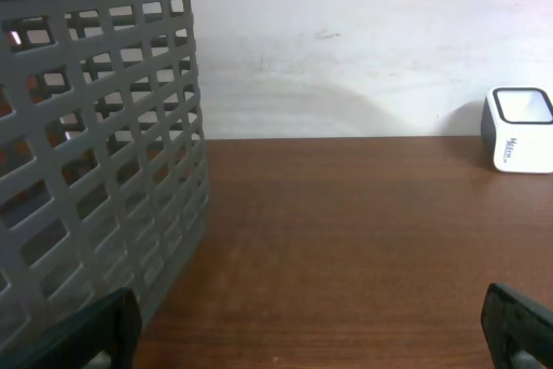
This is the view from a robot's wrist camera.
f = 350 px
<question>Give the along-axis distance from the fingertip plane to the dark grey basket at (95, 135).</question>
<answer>11 cm or so.</answer>
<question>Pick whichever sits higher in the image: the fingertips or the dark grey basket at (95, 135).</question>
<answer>The dark grey basket at (95, 135) is higher in the image.</answer>
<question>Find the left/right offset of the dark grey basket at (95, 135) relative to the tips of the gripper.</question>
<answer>Looks like 12 cm left.</answer>
